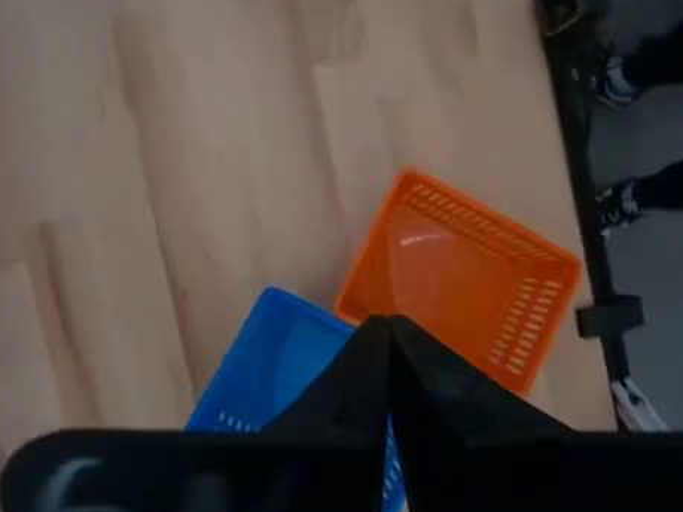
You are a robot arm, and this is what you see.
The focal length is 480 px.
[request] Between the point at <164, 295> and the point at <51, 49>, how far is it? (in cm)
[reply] 19.5 cm.
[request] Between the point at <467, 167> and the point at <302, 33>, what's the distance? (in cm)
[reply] 16.8 cm.
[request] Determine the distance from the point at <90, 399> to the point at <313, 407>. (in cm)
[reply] 34.7 cm.
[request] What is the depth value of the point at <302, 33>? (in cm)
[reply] 37.4 cm.
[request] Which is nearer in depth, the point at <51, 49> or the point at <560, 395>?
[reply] The point at <51, 49>.
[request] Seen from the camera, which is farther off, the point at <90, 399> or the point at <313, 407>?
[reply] The point at <90, 399>.
